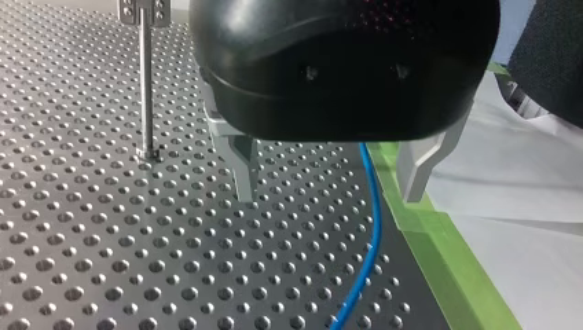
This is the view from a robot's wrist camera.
**Question:** What's the depth of the spot at (112, 252) in this frame?
**Answer:** 25.3 cm.

**Question:** Find the distance between the spot at (110, 162) and the camera.
**Answer:** 31.8 cm.

**Question:** Determine whether the spot at (29, 40) or the spot at (354, 171) is closer to the camera.
**Answer:** The spot at (354, 171).

**Question:** For the log: distance between the spot at (220, 179) and the spot at (29, 40)?
**Answer:** 31.1 cm.

**Question:** Depth order question: does the spot at (220, 179) come after the spot at (235, 252) going away from the camera?
**Answer:** Yes.

**Question:** What's the distance from my viewpoint to the spot at (40, 112)?
**Answer:** 35.7 cm.

**Question:** Could you work out the distance between the spot at (112, 252) and the spot at (235, 252)?
**Answer:** 7.4 cm.

